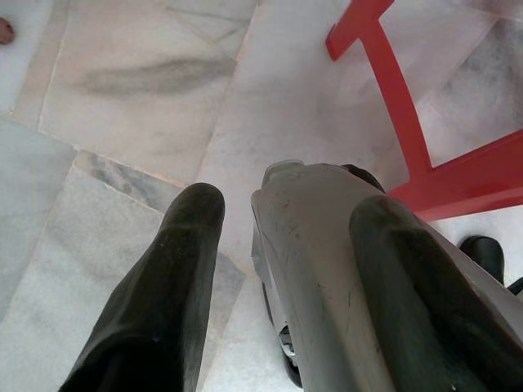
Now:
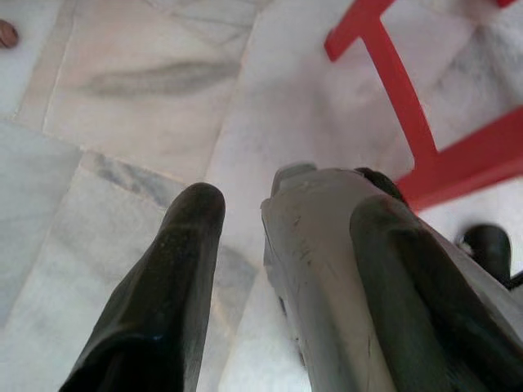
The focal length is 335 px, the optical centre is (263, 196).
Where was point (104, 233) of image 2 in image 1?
[96, 233]
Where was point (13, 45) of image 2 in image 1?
[9, 41]
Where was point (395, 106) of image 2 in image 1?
[391, 115]
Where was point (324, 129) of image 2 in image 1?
[321, 132]
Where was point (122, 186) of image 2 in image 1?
[114, 186]
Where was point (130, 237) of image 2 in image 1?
[121, 237]
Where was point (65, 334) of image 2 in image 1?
[59, 328]
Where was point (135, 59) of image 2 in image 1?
[129, 55]
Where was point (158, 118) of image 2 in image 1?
[151, 117]
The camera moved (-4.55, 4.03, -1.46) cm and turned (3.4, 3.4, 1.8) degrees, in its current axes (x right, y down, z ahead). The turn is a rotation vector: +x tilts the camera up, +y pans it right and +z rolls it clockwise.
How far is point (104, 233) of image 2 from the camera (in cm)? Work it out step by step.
In image 1: (96, 233)
Lens distortion: small
Without the rotation = (96, 233) rotated by (-3.4, -3.4, -1.8) degrees = (70, 261)
Disparity in x = 70 - 104 = -34 px
Pixels from centre = 70 - 263 = -193 px
Depth = (focal length · move right - pixels from centre · move ahead) / disparity = (335 · (-4.55) - (-193) · (-1.46)) / (-34) = (-1524.25 - 281.78) / (-34) = -1806.03 / (-34) = 53.1 cm
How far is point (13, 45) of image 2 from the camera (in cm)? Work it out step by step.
In image 1: (9, 41)
Lens distortion: small
Without the rotation = (9, 41) rotated by (-3.4, -3.4, -1.8) degrees = (-21, 66)
Disparity in x = -21 - 13 = -34 px
Pixels from centre = -21 - 263 = -284 px
Depth = (focal length · move right - pixels from centre · move ahead) / disparity = (335 · (-4.55) - (-284) · (-1.46)) / (-34) = (-1524.25 - 414.64) / (-34) = -1938.89 / (-34) = 57.0 cm
